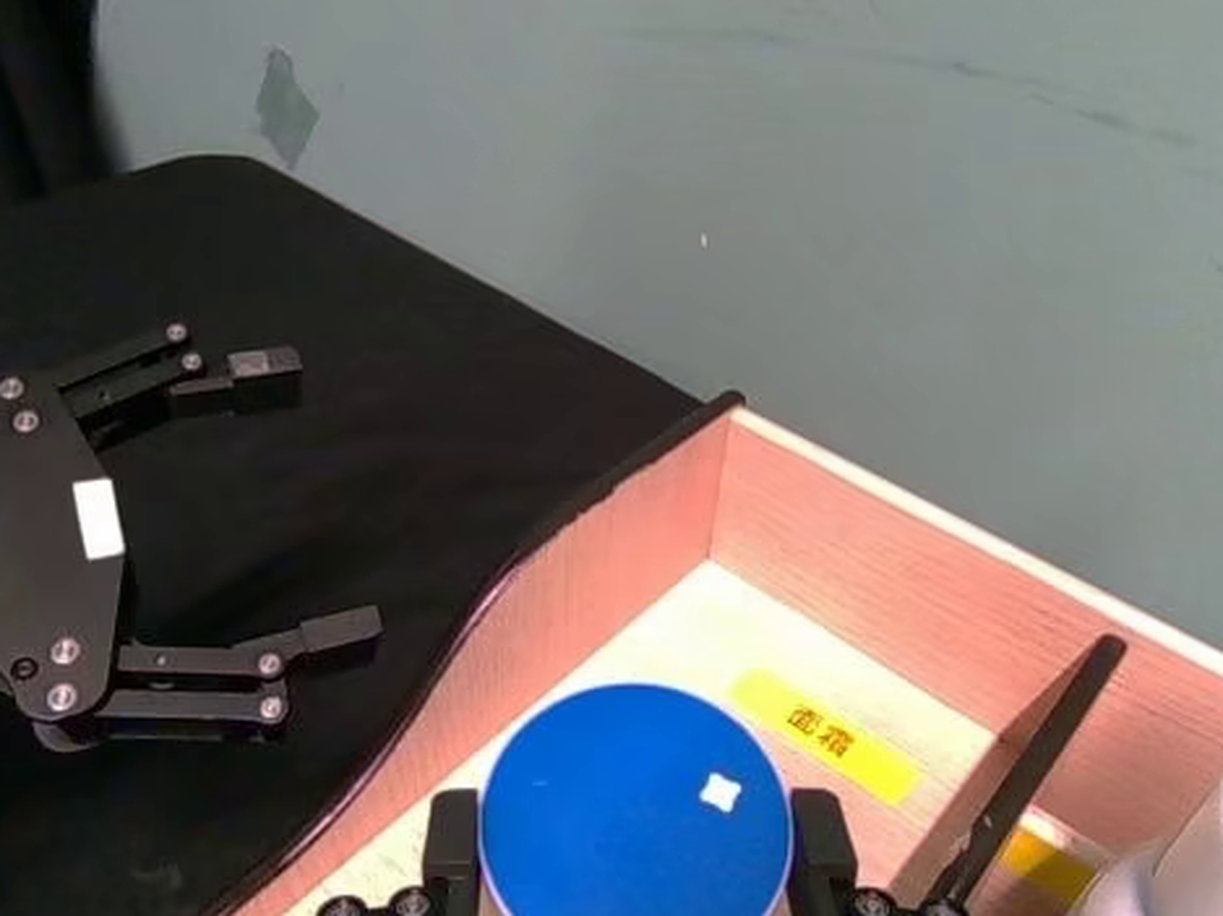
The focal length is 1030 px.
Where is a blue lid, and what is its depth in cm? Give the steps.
Location: (632, 815)
Edges: (481, 831), (788, 831)
Apparent size = 788 - 481 = 307 px
Real size ≈ 4.6 cm
Depth = focal length × real size / apparent size = 1030 × 4.6 / 307 = 15.4 cm
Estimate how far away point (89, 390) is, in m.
0.253
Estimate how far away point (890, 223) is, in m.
0.399
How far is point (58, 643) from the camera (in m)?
0.217
